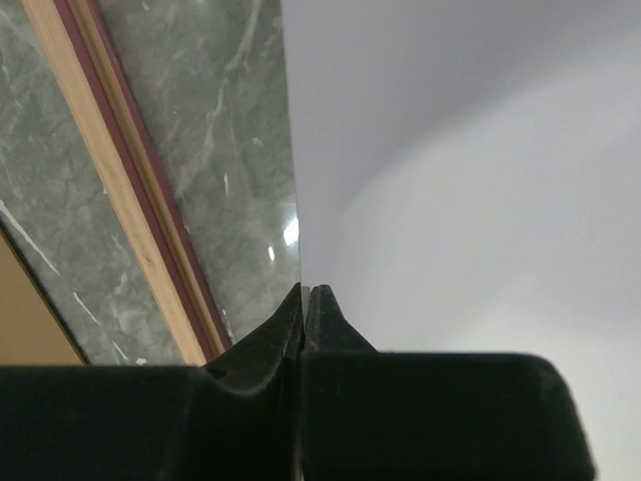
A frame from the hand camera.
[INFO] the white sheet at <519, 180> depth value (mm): 193
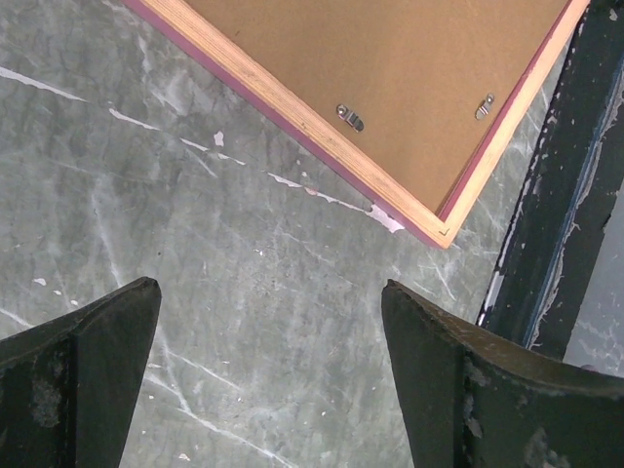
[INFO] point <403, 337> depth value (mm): 124
